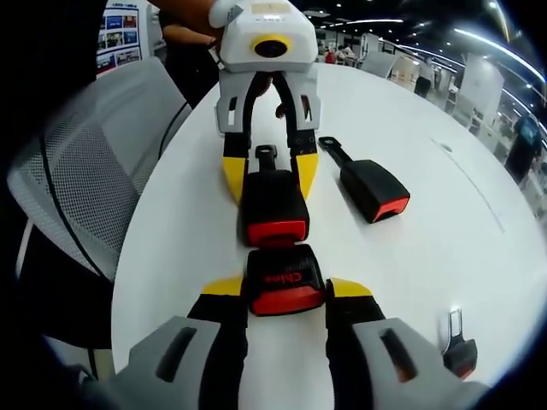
Input: What's the distance to pixel x=311, y=153 from the camera position?
A: 1.6 inches
B: 4.1 inches
C: 2.6 inches
D: 6.5 inches
Output: D
Input: the camera and pixel x=257, y=132 less than 7 inches apart?
A: Yes
B: No
Output: B
Input: Say how much deeper pixel x=256, y=131 sits than pixel x=317, y=237.
A: 11.1 inches
B: 48.9 inches
C: 5.3 inches
D: 23.3 inches
Output: C
